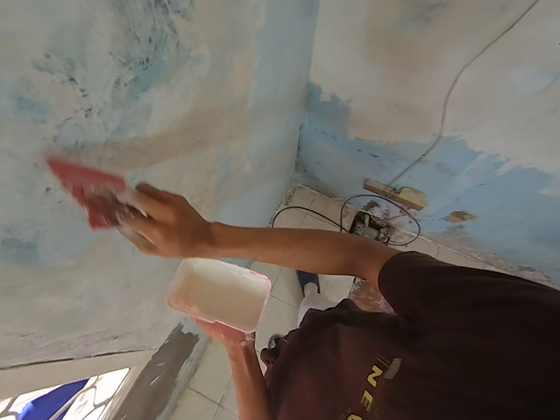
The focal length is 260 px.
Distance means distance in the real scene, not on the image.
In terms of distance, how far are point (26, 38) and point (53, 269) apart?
283 millimetres

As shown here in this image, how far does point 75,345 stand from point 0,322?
184mm

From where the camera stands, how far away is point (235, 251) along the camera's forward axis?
15.05 inches

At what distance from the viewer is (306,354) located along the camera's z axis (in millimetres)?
485

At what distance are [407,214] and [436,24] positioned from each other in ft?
3.623

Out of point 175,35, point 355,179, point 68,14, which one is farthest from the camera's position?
point 355,179

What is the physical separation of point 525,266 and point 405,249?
84.4cm

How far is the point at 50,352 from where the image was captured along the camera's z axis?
42.5 cm

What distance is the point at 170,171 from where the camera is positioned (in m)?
0.522

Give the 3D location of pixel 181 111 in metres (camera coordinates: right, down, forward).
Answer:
(-0.182, -0.182, 0.475)

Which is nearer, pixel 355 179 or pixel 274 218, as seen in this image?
pixel 355 179

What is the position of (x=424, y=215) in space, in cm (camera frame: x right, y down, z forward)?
(91.2, 3.3, 163.0)

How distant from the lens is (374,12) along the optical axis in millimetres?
874

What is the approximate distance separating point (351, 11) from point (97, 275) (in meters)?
1.088

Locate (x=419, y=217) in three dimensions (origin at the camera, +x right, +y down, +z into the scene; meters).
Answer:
(0.905, 0.051, 1.668)

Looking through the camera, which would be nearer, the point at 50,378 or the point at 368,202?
the point at 50,378

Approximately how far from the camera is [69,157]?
0.314 m

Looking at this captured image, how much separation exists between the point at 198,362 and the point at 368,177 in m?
1.427

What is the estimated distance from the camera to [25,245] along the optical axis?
0.311m

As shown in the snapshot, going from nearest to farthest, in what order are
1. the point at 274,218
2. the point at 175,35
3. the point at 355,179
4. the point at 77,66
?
the point at 77,66, the point at 175,35, the point at 355,179, the point at 274,218

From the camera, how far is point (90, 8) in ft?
0.903

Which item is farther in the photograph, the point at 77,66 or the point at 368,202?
the point at 368,202

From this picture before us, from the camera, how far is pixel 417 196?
1487mm
